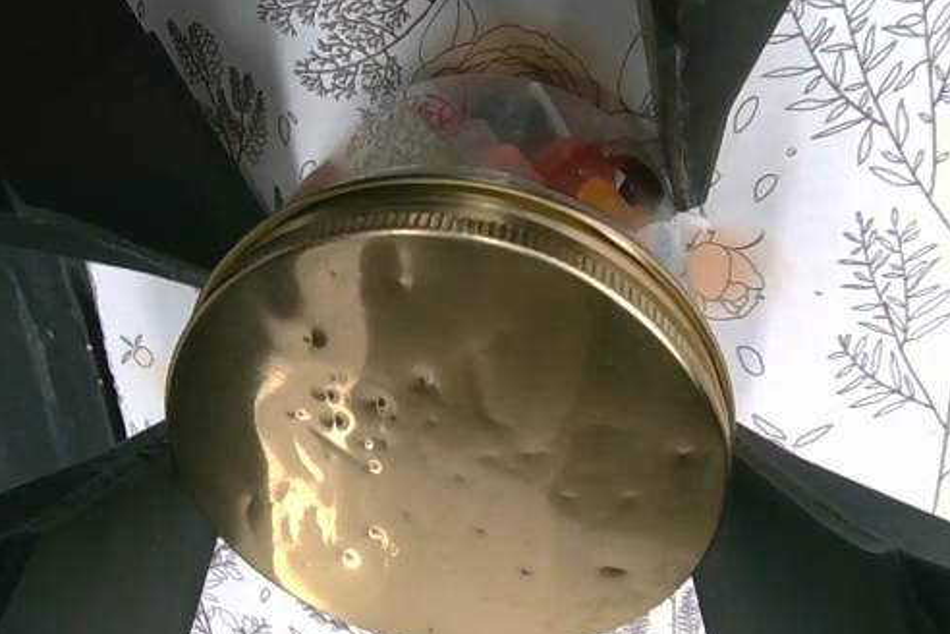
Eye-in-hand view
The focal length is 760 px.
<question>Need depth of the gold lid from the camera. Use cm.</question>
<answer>Approximately 10.4 cm</answer>
